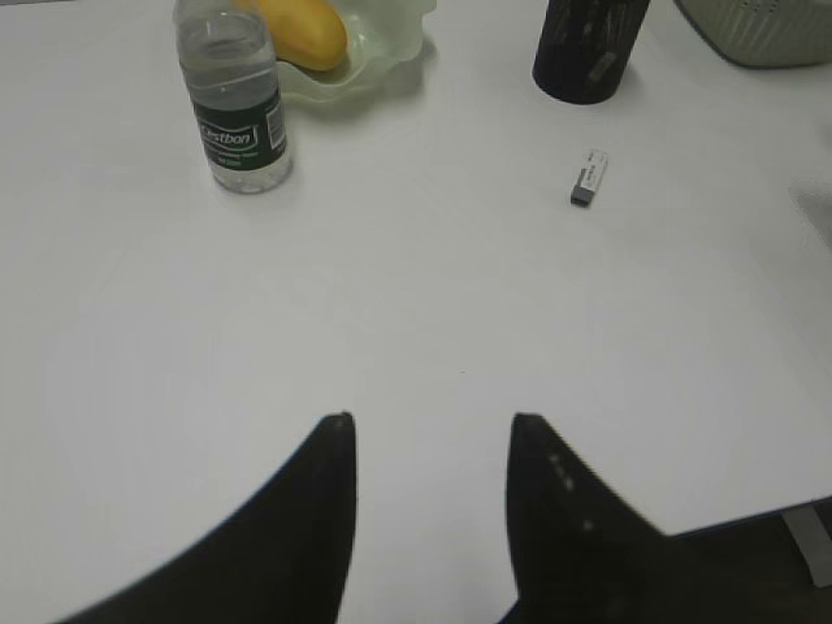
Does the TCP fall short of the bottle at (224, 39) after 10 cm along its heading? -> yes
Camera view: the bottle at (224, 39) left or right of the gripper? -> left
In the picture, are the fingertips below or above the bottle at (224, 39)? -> below
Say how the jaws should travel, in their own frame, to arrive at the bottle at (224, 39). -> left 12.4 cm, then up 7.9 cm, then forward 31.5 cm
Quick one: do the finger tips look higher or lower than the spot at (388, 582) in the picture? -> higher
